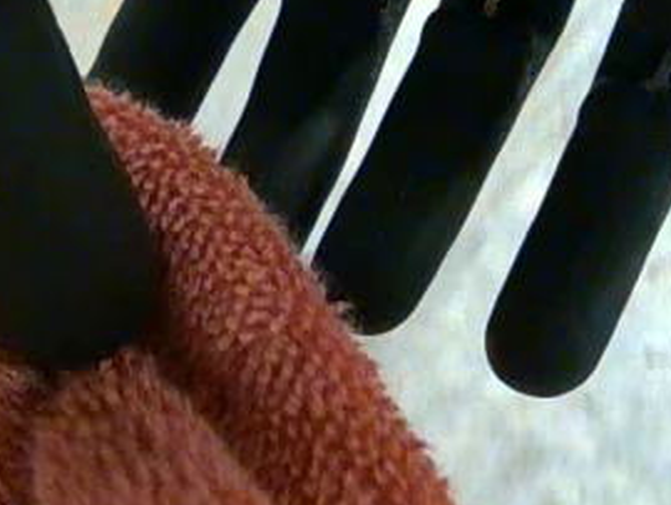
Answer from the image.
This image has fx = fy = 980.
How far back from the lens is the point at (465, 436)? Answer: 24.9in or so.
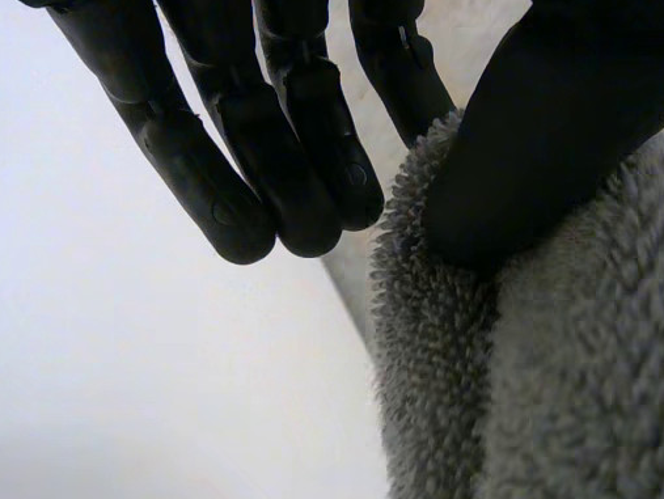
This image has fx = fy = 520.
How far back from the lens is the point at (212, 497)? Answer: 15.3in or so.
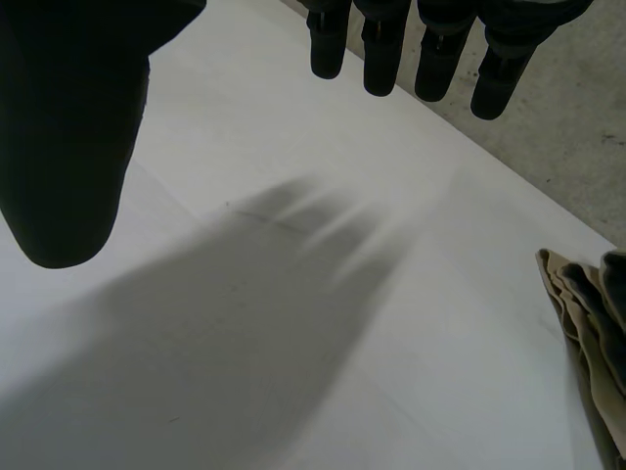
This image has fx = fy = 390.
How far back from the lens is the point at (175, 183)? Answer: 7.5in or so.
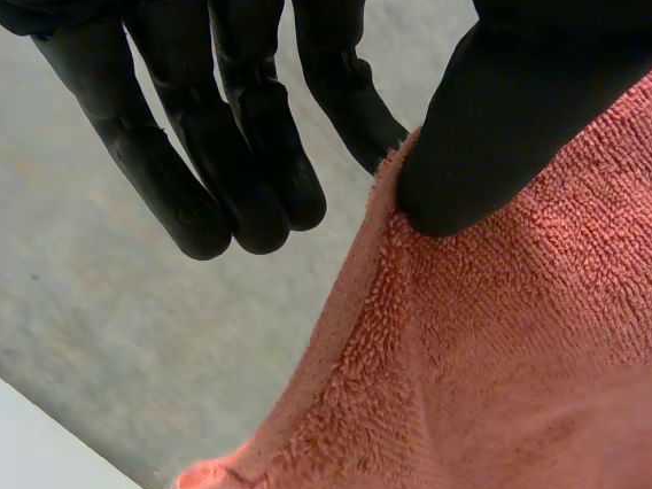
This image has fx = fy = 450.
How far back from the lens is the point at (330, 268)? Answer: 27.6in or so.
